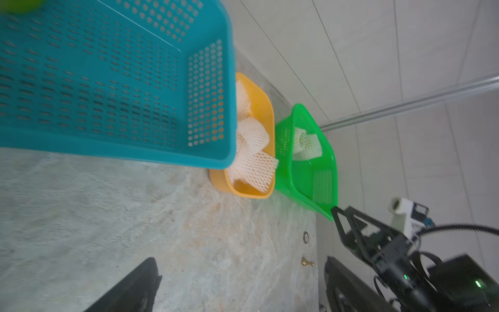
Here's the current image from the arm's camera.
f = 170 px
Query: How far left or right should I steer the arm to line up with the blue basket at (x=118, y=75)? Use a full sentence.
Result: To be in line with the blue basket at (x=118, y=75), the fingertips should slide 17.7 cm left.
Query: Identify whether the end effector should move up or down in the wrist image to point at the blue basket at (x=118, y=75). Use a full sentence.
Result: In the gripper's camera frame, the direction toward the blue basket at (x=118, y=75) is up.
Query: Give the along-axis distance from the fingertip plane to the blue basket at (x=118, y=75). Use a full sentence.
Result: To be level with the blue basket at (x=118, y=75), the gripper must still advance 21.3 cm.
